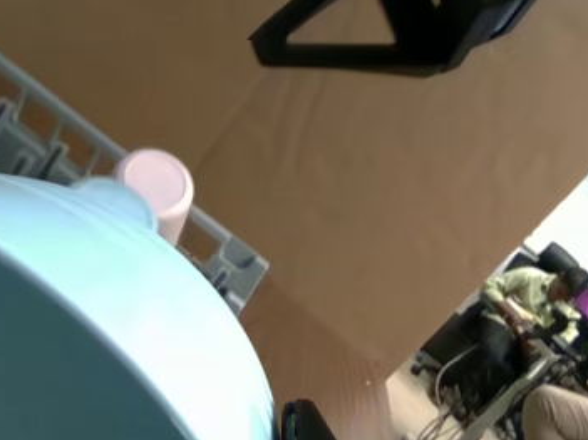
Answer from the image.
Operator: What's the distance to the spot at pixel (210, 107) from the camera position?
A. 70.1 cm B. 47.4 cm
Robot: A
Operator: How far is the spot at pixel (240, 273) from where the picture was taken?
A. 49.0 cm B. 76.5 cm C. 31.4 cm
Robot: A
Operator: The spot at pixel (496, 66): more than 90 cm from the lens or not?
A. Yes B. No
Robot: B
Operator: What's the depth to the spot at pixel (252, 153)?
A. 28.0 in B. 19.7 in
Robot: A
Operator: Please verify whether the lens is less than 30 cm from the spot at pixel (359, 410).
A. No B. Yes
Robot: A
